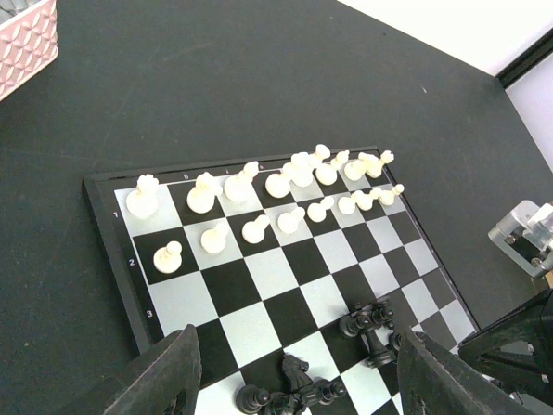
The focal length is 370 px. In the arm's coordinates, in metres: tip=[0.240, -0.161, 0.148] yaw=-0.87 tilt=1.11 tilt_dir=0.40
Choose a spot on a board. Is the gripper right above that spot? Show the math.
Board: pixel (264, 301)
Spot straight below the gripper: (169, 406)
Offset right in the image ≈ 0.044 m
Offset up in the image ≈ 0.063 m
Image right, in the arm's axes = (cos(yaw), sin(yaw)) = (cos(-0.87), sin(-0.87)) = (0.645, -0.764)
Image up, in the arm's axes = (-sin(yaw), cos(yaw)) = (0.764, 0.645)
Move = offset right × image right + offset up × image up = 0.044 × (0.645, -0.764) + 0.063 × (0.764, 0.645) = (0.077, 0.007) m
Target = tip + move = (0.240, -0.161) + (0.077, 0.007) = (0.317, -0.154) m
Length of the move = √(0.077² + 0.007²) = 0.077 m
Lined up (within 0.02 m)? 0.077 ≥ 0.02, so no
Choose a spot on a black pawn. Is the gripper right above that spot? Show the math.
Black pawn: pixel (252, 398)
Spot straight below the gripper: (169, 406)
Offset right in the image ≈ 0.037 m
Offset up in the image ≈ 0.004 m
Image right, in the arm's axes = (cos(yaw), sin(yaw)) = (cos(-0.87), sin(-0.87)) = (0.645, -0.764)
Image up, in the arm's axes = (-sin(yaw), cos(yaw)) = (0.764, 0.645)
Move = offset right × image right + offset up × image up = 0.037 × (0.645, -0.764) + 0.004 × (0.764, 0.645) = (0.027, -0.026) m
Target = tip + move = (0.240, -0.161) + (0.027, -0.026) = (0.267, -0.187) m
Length of the move = √(0.027² + (-0.026)²) = 0.037 m
Lined up (within 0.02 m)? 0.037 ≥ 0.02, so no
